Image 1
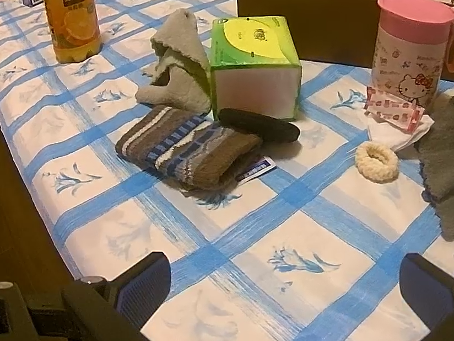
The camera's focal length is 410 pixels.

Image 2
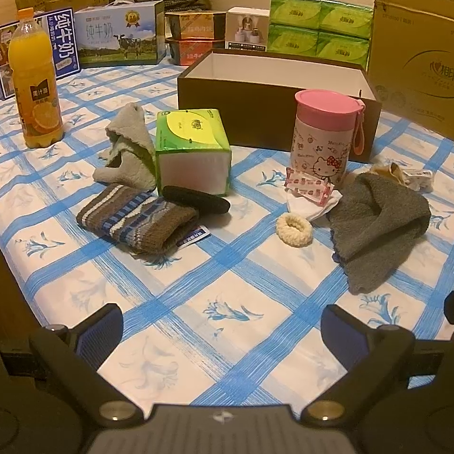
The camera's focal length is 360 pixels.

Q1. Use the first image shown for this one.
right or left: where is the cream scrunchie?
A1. Right.

